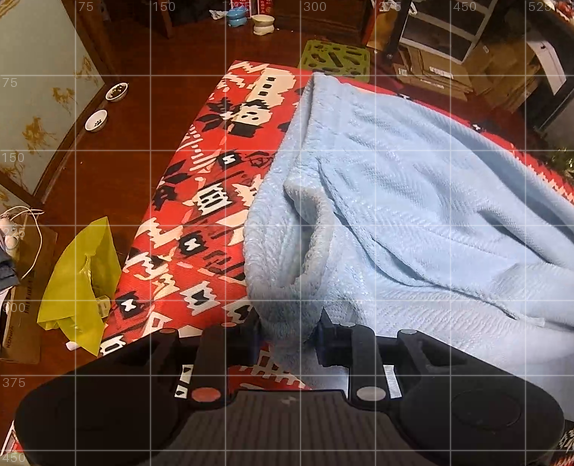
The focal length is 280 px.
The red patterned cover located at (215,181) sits 299 millimeters from the camera.
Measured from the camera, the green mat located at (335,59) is 1048 millimeters away.
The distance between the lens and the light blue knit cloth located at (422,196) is 246 millimeters.
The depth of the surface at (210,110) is 335 millimeters.
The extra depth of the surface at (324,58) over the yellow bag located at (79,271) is 488 millimeters.
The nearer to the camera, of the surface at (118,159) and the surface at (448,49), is the surface at (118,159).
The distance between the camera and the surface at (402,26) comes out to 914 millimeters.
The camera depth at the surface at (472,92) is 1089 millimeters.
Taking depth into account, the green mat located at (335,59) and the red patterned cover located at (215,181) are 1069 millimeters apart.
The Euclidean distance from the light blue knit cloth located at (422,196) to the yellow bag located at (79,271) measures 732 millimeters.
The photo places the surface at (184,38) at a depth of 1228 millimeters.
